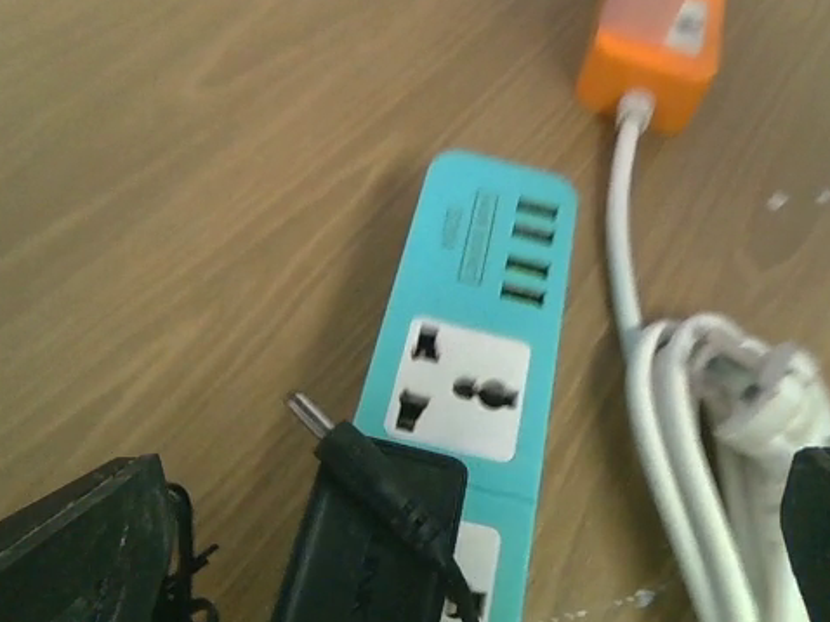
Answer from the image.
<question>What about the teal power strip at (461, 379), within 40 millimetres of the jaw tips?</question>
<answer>no</answer>
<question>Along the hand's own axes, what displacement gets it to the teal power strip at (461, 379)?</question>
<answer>Go 0.4 centimetres to the left, 3.5 centimetres down and 7.6 centimetres forward.</answer>
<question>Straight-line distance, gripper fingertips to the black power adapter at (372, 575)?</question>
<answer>Looks like 2.8 centimetres.</answer>
